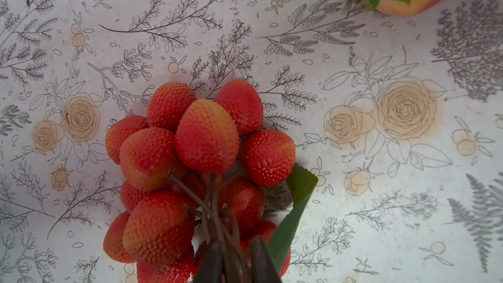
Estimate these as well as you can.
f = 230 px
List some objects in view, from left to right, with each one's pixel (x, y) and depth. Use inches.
red and yellow fruit: [113, 246], 6.2 in
red and yellow fruit: [116, 135], 6.3 in
red and yellow fruit: [129, 196], 5.8 in
red and yellow fruit: [148, 156], 4.9 in
red and yellow fruit: [159, 229], 4.8 in
red and yellow fruit: [168, 104], 5.8 in
red and yellow fruit: [207, 140], 4.7 in
red and yellow fruit: [238, 97], 5.7 in
red and yellow fruit: [241, 197], 5.6 in
red and yellow fruit: [265, 229], 5.8 in
red and yellow fruit: [268, 157], 5.5 in

